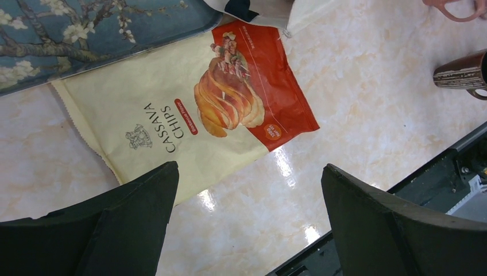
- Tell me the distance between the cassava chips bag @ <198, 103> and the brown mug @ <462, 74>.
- ~0.486 metres.
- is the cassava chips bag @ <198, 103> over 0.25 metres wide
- No.
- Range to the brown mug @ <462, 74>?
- ~0.455 metres.
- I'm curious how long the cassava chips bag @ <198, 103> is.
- ~0.283 metres.
